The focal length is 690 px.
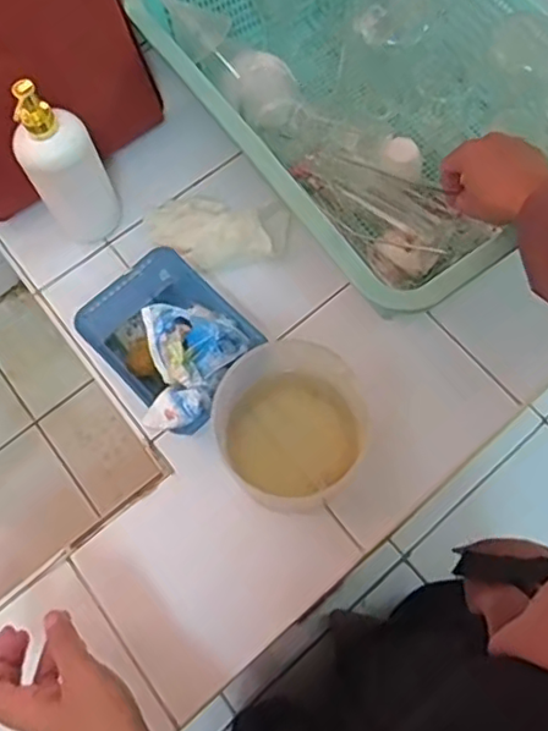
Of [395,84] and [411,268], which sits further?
[395,84]

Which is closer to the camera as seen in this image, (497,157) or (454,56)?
(497,157)

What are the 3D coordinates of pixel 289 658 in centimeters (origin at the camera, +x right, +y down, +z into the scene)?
(3.0, 55.3, 142.8)

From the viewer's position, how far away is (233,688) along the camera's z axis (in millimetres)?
1340

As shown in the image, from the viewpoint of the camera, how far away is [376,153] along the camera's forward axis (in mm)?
697

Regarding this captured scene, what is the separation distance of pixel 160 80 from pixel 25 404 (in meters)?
0.480

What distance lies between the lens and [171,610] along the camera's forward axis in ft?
2.044

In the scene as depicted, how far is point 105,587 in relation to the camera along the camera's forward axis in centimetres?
63.1

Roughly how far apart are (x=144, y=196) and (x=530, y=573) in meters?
0.538

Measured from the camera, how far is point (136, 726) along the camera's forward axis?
0.479 metres

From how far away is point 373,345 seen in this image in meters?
0.674

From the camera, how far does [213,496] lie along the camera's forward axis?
0.654m

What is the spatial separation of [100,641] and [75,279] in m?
0.339

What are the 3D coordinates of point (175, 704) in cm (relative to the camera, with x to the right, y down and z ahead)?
(-7.9, 26.8, 60.3)

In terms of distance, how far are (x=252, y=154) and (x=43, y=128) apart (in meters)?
0.185

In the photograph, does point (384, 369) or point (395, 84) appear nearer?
point (384, 369)

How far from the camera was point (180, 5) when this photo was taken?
0.687 m

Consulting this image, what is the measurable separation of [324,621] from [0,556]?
68.9 centimetres

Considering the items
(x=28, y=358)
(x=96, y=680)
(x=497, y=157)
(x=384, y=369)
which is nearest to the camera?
(x=96, y=680)

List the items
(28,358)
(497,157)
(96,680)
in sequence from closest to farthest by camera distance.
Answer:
1. (96,680)
2. (497,157)
3. (28,358)

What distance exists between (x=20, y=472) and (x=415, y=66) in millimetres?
711

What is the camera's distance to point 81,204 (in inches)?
26.63

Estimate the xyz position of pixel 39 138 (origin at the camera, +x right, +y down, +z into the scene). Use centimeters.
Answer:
(-20.6, -20.1, 58.7)
